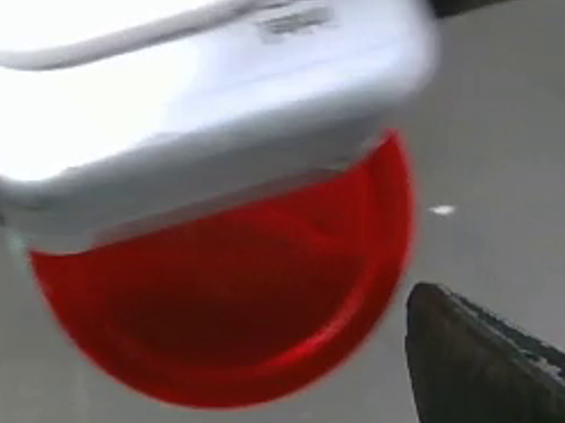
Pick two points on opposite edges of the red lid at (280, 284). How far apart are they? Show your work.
True size ≈ 5.6 cm
Edges: (83, 349), (409, 243)
Apparent size = √((409 - 83)² + (349 - 243)²) = 343 px
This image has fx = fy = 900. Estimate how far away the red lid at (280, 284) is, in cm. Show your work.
Distance = focal length × true size / apparent size = 900 × 5.6 / 343 = 14.7 cm
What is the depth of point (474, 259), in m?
0.29
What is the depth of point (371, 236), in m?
0.15
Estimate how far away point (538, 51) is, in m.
0.28
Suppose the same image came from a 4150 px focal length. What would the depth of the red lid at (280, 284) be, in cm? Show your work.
Distance = focal length × true size / apparent size = 4150 × 5.6 / 343 = 67.8 cm
